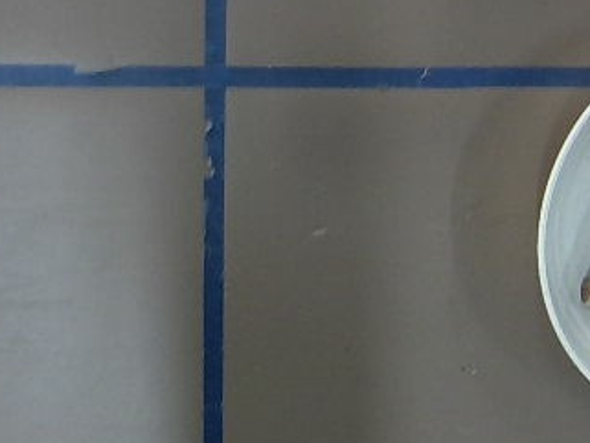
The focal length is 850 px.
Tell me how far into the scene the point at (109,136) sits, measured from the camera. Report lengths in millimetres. Approximately 401 millimetres.
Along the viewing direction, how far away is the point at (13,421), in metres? Estimated at 0.429 metres.
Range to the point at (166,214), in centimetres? The camera is 40.8 centimetres from the point at (166,214).
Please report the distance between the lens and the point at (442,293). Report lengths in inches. The point at (442,293) sits about 16.4 inches away.
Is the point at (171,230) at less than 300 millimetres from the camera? Nope.
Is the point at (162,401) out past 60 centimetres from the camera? Nope.
